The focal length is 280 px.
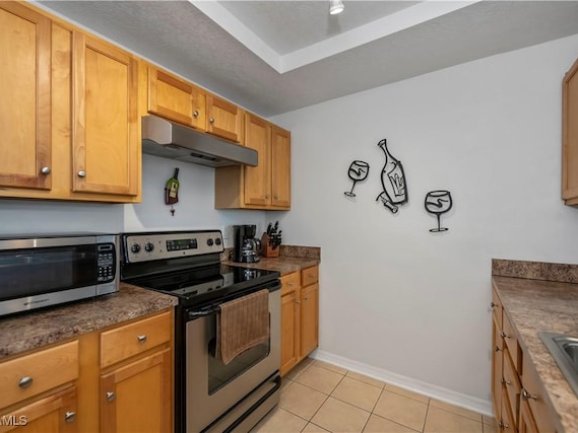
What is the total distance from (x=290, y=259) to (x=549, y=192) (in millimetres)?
1877

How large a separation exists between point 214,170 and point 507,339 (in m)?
2.22

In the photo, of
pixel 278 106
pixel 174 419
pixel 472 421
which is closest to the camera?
pixel 174 419

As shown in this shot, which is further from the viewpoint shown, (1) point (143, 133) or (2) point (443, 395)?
(2) point (443, 395)

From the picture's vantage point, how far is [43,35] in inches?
45.4

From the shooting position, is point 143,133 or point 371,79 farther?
point 371,79

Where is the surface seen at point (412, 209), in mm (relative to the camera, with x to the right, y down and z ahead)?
(941, -54, 2179)

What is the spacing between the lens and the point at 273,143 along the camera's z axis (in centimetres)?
255

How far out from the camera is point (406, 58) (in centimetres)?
193

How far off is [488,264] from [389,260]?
64cm

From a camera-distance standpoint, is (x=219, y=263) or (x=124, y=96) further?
(x=219, y=263)

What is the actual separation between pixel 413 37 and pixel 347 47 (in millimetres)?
387

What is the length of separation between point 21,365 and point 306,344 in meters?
1.93

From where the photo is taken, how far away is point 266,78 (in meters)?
2.16

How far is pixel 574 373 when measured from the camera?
2.42 feet

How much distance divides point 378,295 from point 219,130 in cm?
178

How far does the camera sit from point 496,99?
1908 mm

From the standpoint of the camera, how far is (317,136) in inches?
104

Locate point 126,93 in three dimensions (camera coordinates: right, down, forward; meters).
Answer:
(-0.85, -0.64, 1.45)

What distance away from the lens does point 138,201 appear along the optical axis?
60.1 inches

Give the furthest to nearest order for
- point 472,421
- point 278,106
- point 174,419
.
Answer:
point 278,106
point 472,421
point 174,419

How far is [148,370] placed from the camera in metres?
1.22

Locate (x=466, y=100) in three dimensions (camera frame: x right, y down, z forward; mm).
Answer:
(1236, -807, 2003)
